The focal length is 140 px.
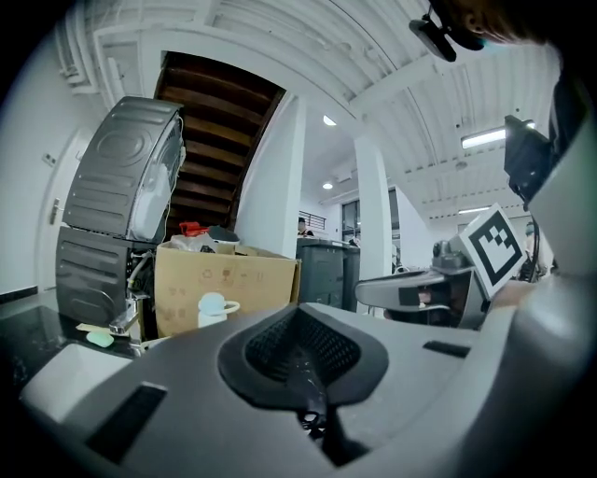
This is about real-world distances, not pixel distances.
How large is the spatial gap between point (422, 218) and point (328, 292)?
490.5cm

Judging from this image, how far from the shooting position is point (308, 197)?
5293 millimetres

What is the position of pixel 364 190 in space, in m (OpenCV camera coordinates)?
(0.691, -0.476, 1.357)

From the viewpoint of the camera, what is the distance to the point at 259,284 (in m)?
0.499

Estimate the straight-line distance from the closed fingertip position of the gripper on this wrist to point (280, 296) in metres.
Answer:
0.494

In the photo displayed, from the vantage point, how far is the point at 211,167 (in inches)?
61.98

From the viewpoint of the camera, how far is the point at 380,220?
1.178 m

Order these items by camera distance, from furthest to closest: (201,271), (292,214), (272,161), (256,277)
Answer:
1. (272,161)
2. (292,214)
3. (256,277)
4. (201,271)

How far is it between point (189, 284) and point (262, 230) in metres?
0.804

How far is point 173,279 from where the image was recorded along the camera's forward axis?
340mm

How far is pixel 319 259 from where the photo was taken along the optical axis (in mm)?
1091

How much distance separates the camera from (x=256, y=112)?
1242mm

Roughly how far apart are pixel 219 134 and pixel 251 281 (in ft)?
5.371

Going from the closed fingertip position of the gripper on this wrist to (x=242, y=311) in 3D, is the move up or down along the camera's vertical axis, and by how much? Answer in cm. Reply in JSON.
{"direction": "down", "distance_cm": 22.0}

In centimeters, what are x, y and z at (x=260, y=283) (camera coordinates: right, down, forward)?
(-14.0, 17.6, 50.2)

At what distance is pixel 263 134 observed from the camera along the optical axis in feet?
5.494

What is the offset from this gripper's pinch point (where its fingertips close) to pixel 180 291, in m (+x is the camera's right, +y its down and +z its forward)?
(-0.375, 0.120, 0.237)

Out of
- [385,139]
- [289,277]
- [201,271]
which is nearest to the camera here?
[201,271]

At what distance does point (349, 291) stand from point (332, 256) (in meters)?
0.506

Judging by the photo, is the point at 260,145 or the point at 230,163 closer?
the point at 230,163

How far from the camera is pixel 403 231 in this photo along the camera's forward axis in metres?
5.064

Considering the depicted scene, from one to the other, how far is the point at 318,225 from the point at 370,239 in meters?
4.251

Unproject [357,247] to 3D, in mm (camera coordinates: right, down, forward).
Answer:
(698, 135, 1575)

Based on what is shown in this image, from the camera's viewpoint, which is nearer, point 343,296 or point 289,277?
point 289,277

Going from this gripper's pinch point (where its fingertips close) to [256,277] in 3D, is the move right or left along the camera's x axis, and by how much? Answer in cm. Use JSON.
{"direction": "left", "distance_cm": 16.2}

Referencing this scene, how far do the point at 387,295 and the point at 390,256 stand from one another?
1.312 metres

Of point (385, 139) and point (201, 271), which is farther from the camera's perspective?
point (385, 139)
